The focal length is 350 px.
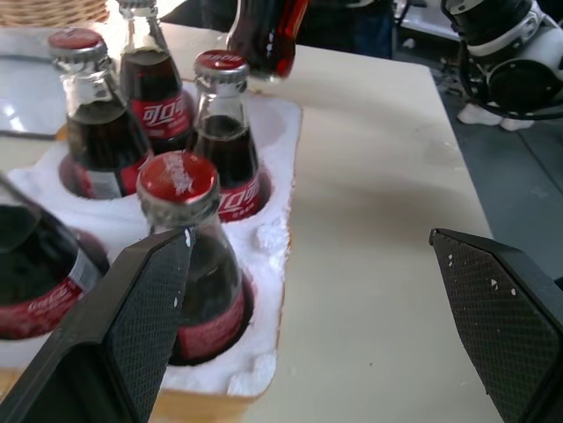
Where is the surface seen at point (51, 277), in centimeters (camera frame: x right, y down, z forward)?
(-10.3, 2.9, 15.4)

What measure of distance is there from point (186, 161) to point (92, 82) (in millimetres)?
108

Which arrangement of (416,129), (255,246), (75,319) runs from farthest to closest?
(416,129)
(255,246)
(75,319)

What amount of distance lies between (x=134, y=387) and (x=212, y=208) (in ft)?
0.231

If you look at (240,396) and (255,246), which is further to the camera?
(255,246)

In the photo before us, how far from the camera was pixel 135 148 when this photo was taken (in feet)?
0.730

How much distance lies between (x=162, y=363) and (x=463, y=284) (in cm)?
7.4

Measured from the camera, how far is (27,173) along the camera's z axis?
229 millimetres

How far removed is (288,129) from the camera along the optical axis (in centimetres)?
28.9

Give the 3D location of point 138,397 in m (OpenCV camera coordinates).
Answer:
(-0.027, 0.035, 0.065)

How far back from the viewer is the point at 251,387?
0.505 ft

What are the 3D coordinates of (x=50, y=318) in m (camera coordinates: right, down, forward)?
(-0.107, 0.049, 0.159)

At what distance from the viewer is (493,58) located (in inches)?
13.24

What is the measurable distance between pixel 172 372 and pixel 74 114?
0.153 m

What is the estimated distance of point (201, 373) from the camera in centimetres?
15.8

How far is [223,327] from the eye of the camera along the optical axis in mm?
169

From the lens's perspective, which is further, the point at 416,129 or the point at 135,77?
the point at 416,129

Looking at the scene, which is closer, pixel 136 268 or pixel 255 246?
pixel 136 268

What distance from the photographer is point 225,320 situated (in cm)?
16.8

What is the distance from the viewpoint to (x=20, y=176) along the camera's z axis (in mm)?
227

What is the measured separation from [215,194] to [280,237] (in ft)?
0.308

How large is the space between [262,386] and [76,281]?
101mm

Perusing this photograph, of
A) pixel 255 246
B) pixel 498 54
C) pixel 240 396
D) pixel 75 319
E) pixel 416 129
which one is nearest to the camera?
pixel 75 319
